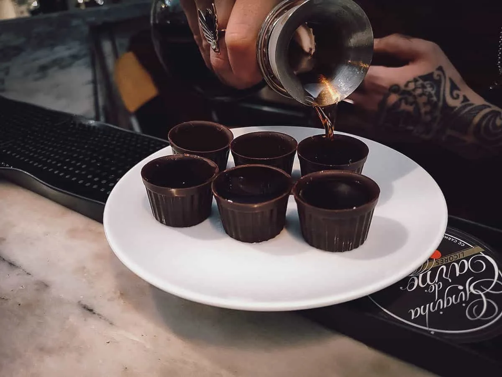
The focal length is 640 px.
The maximum extent of the white ceramic plate seen at (286, 252) is roughly 147 mm.
The span of the chocolate cup seen at (336, 208) from edge to edge is 38 mm.
